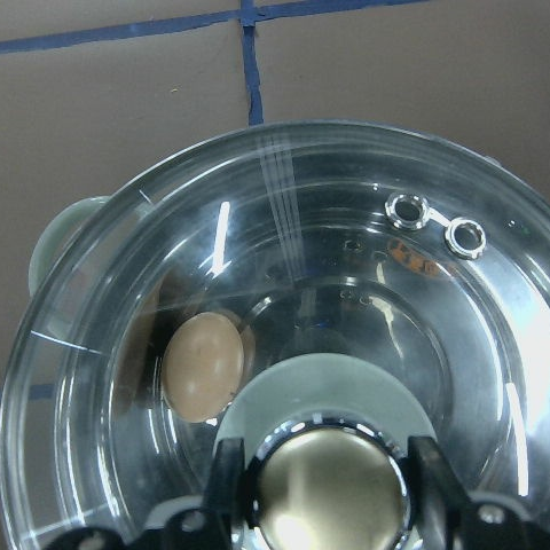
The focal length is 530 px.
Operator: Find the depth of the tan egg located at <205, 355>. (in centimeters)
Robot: 26.7
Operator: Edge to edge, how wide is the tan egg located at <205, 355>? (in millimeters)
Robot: 41
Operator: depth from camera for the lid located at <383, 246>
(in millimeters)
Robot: 244
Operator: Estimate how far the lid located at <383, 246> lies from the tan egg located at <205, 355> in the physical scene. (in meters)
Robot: 0.103
